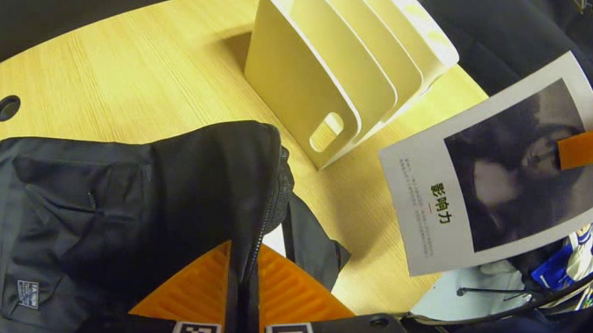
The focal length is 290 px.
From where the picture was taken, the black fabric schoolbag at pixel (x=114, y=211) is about 0.26 metres away.
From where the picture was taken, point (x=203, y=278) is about 0.10 metres away.
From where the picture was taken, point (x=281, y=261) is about 0.12 metres away.
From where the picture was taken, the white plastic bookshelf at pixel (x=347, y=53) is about 0.36 metres away.
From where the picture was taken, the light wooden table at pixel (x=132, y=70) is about 0.38 metres away.
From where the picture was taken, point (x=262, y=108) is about 0.44 metres away.
